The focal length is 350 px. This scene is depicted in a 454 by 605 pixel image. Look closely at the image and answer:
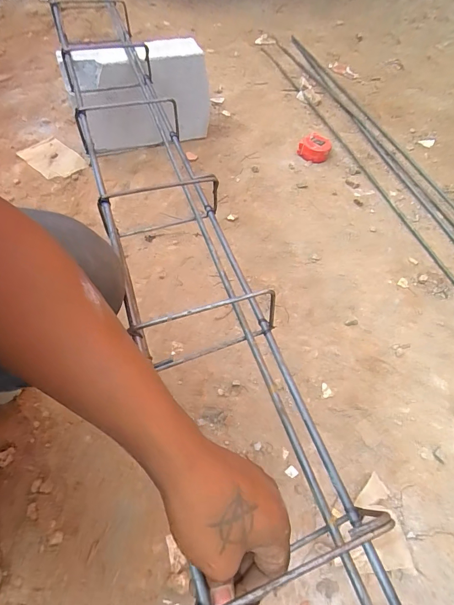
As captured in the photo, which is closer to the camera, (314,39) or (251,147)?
(251,147)

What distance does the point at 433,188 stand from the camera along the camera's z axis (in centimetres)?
85.8

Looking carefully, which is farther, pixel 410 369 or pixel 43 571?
pixel 410 369

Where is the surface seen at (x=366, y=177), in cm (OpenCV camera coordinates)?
(34.3, -30.8, 87.0)

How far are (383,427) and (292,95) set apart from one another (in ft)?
3.281

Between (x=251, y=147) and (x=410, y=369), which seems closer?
(x=410, y=369)

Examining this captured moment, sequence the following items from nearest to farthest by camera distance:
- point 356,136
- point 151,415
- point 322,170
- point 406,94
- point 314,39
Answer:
point 151,415 → point 322,170 → point 356,136 → point 406,94 → point 314,39

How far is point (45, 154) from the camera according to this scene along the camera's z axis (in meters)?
0.882

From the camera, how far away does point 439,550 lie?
1.499 feet

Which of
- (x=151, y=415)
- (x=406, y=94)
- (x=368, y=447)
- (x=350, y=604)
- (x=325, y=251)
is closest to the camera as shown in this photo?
(x=151, y=415)

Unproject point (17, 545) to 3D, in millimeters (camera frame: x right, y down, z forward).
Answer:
(-258, 299, 436)

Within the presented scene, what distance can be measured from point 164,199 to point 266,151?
32.8cm

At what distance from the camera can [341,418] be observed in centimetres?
54.5

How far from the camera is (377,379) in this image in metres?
0.581

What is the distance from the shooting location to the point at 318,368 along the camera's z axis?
58.4cm

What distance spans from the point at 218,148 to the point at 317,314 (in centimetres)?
53.7

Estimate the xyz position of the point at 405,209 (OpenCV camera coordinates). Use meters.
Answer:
(0.407, -0.213, 0.808)

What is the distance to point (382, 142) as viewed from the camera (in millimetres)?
948

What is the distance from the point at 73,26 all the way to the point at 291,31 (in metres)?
0.883

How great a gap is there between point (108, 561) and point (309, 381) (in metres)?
0.364

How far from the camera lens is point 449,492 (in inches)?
19.36

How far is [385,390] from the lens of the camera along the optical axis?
570 mm

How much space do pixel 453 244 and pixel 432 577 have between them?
60.5cm
